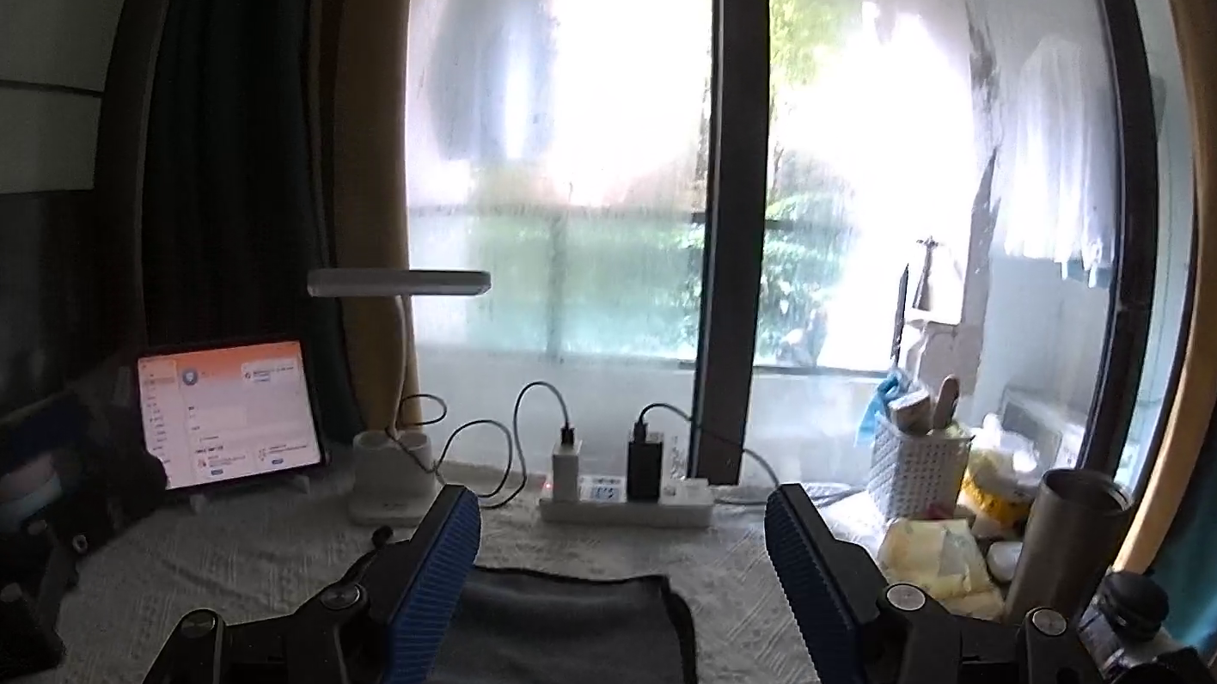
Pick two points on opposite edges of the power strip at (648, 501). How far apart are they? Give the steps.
True span ~ 19.2 cm
Opposite edges: (538, 498), (713, 504)
Span in the image = sqrt((713 - 538)**2 + (504 - 498)**2) = 175 px
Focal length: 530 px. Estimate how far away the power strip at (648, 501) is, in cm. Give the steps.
Distance = focal length * true span / span in the image = 530 * 19.2 / 175 = 58.1 cm
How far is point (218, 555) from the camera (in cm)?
38.1
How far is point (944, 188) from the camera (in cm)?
67.8
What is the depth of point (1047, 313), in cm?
73.8
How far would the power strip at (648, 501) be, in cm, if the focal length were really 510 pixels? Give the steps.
Distance = focal length * true span / span in the image = 510 * 19.2 / 175 = 56.0 cm
